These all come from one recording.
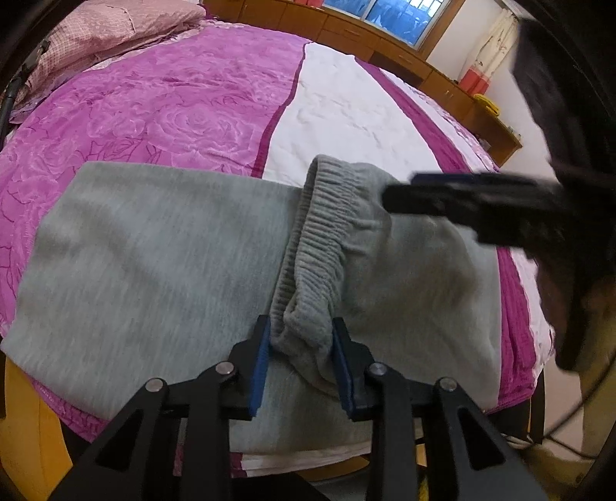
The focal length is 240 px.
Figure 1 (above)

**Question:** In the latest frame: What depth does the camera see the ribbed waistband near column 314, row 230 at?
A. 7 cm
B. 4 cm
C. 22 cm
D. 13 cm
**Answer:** D.

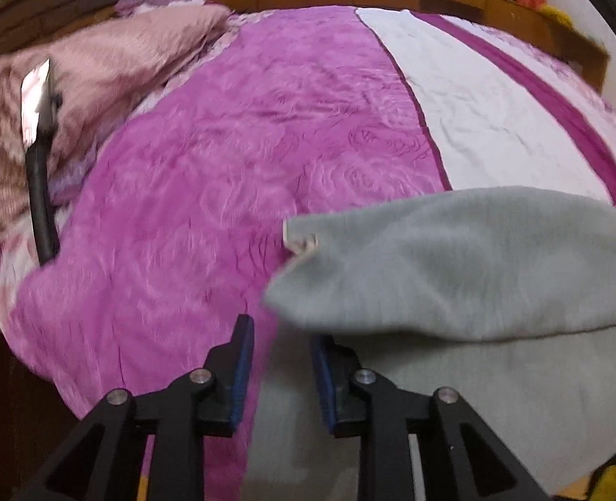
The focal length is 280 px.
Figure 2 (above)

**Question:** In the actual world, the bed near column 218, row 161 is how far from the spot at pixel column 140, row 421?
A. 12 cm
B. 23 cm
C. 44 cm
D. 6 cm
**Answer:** B.

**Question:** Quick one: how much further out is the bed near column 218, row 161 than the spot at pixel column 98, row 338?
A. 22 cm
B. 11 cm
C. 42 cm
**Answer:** B.

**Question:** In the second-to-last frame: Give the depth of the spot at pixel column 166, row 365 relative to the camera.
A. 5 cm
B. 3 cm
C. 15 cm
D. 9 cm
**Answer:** D.

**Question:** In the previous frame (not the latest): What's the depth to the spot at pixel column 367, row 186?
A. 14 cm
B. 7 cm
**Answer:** A.

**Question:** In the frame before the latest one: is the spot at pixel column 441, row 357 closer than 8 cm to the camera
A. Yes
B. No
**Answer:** B.

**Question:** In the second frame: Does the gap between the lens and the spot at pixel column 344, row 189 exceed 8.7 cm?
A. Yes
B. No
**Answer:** A.

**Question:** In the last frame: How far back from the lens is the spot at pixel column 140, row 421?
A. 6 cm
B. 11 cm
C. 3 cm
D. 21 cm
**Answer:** A.

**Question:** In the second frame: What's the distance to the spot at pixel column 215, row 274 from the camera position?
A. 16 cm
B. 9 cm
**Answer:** A.

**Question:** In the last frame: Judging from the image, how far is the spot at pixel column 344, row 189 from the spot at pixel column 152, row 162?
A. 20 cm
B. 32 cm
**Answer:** A.

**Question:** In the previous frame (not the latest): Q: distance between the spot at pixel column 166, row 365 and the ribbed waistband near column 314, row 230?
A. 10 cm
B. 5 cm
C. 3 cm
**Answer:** A.

